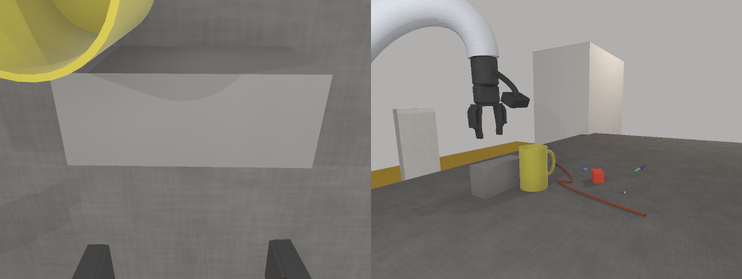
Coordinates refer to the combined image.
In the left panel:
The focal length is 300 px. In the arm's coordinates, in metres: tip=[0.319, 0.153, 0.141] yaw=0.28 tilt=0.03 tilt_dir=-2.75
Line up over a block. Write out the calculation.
Block: pixel (193, 107)
Spot straight below the gripper: (191, 117)
Offset right in the image ~ 0.001 m
Offset up in the image ~ 0.037 m
Image right, in the arm's axes = (cos(yaw), sin(yaw)) = (cos(0.28), sin(0.28)) = (0.961, 0.276)
Image up, in the arm's axes = (-sin(yaw), cos(yaw)) = (-0.276, 0.961)
Move = offset right * image right + offset up * image up = 0.001 * (0.961, 0.276) + 0.037 * (-0.276, 0.961) = (-0.009, 0.036) m
Target = tip + move = (0.319, 0.153) + (-0.009, 0.036) = (0.310, 0.189) m
Distance to move = sqrt((-0.009)**2 + 0.036**2) = 0.037 m
Already lined up (within 0.02 m)? 0.037 >= 0.02, so no
